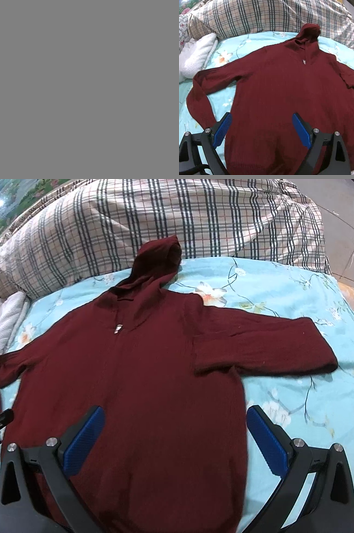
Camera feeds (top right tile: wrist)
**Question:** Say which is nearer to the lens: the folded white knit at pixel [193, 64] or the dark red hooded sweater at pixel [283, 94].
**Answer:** The dark red hooded sweater

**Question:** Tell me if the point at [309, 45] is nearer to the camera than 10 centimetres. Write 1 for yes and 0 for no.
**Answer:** 0

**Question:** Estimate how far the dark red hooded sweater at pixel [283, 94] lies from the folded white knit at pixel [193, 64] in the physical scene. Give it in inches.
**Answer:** 15.8 inches

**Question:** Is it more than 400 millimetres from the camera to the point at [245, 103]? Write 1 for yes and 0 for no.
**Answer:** 0

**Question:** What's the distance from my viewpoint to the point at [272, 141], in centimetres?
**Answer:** 13.6 centimetres

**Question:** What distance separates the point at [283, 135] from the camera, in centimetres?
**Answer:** 14.2 centimetres

